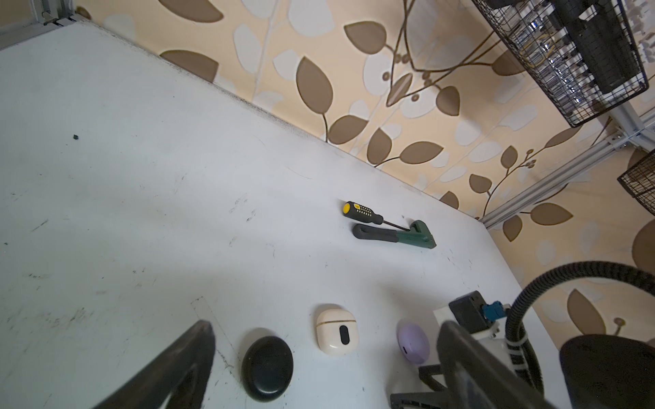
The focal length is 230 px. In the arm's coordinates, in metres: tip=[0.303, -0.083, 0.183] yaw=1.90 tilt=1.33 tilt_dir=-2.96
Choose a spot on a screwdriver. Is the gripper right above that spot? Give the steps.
Screwdriver: at (358, 212)
Going straight down, the gripper lands at: (218, 404)
Gap right in the picture ~ 0.151 m
Gap up in the picture ~ 0.258 m
Picture right, in the arm's axes = (cos(yaw), sin(yaw)) = (cos(1.90), sin(1.90)) = (-0.323, 0.946)
Picture up, in the arm's axes = (-sin(yaw), cos(yaw)) = (-0.946, -0.323)
Move = gap right * picture right + gap up * picture up = 0.151 * (-0.323, 0.946) + 0.258 * (-0.946, -0.323) = (-0.293, 0.060) m
Goal = tip + move = (0.303, -0.083) + (-0.293, 0.060) = (0.010, -0.023) m
Distance to move = sqrt((-0.293)**2 + 0.060**2) = 0.299 m
Lined up (within 0.02 m)? 0.299 >= 0.02, so no
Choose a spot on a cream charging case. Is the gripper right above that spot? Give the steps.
Cream charging case: at (337, 334)
Going straight down, the gripper lands at: (218, 404)
Gap right in the picture ~ 0.107 m
Gap up in the picture ~ 0.062 m
Picture right, in the arm's axes = (cos(yaw), sin(yaw)) = (cos(1.90), sin(1.90)) = (-0.323, 0.946)
Picture up, in the arm's axes = (-sin(yaw), cos(yaw)) = (-0.946, -0.323)
Move = gap right * picture right + gap up * picture up = 0.107 * (-0.323, 0.946) + 0.062 * (-0.946, -0.323) = (-0.093, 0.081) m
Goal = tip + move = (0.303, -0.083) + (-0.093, 0.081) = (0.210, -0.002) m
Distance to move = sqrt((-0.093)**2 + 0.081**2) = 0.123 m
Lined up (within 0.02 m)? 0.123 >= 0.02, so no
